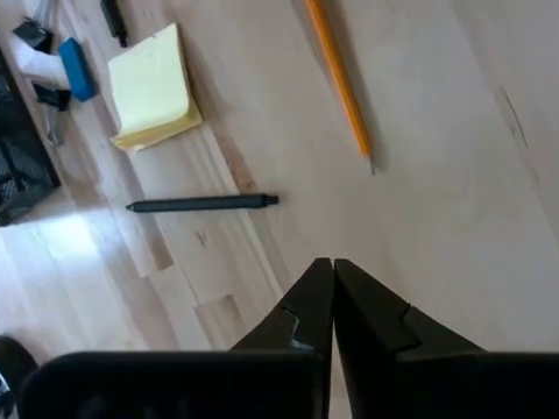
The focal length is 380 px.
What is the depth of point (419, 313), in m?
0.072
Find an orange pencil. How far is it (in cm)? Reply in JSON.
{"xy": [331, 52], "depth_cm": 23.3}
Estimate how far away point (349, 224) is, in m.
0.250
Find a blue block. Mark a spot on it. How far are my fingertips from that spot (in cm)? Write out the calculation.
Where the fingertips would meet: pixel (339, 278), depth ≈ 11.0 cm
Blue block: pixel (70, 50), depth ≈ 31.8 cm
Ahead = object depth - fingertip depth = 31.8 - 11.0 = 20.8 cm
Right of the fingertips ≈ -20.9 cm
Down from the fingertips ≈ -15.7 cm
Total distance = √(ahead² + right² + down²) = √(20.8² + (-20.9)² + (-15.7)²) = 33.4 cm
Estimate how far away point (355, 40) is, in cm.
23.0
